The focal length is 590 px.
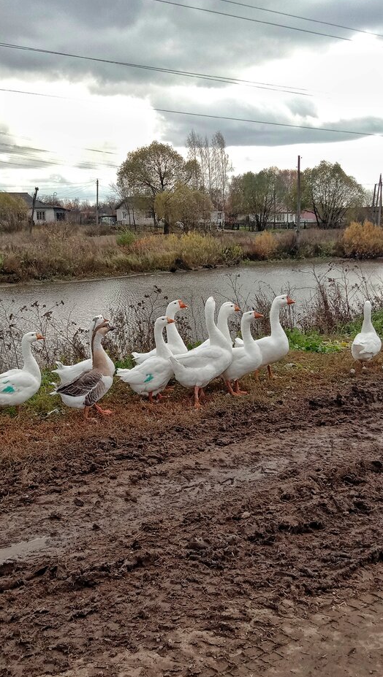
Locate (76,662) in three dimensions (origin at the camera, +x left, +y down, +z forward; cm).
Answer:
(59, 166, 302)

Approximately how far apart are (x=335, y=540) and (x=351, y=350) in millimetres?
5530

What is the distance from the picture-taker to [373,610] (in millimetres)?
3385

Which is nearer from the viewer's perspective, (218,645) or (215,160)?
(218,645)

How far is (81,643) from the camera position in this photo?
3153 millimetres

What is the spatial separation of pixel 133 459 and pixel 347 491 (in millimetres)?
2148

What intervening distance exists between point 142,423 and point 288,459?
77.9 inches

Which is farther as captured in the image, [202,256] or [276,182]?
[276,182]

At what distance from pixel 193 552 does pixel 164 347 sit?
4238 mm

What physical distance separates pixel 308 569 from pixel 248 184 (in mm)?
63101

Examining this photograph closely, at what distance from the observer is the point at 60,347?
11.3 metres

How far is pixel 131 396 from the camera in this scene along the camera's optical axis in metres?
8.40

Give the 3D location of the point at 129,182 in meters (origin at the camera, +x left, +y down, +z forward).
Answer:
(6.19, -15.47, 58.03)

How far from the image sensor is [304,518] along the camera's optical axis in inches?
176

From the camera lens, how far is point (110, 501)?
197 inches

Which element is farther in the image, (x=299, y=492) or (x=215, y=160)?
(x=215, y=160)

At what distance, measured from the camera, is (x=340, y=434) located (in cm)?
655

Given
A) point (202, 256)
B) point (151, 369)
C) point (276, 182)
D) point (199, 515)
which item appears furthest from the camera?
point (276, 182)

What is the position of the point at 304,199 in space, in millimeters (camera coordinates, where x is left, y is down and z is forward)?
(-12588, -15510, 66053)

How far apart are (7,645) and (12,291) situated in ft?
75.1

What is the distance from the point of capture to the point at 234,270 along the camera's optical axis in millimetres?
31340

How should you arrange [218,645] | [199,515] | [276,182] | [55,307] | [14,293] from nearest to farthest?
[218,645] < [199,515] < [55,307] < [14,293] < [276,182]

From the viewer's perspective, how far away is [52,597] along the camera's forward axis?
362 cm
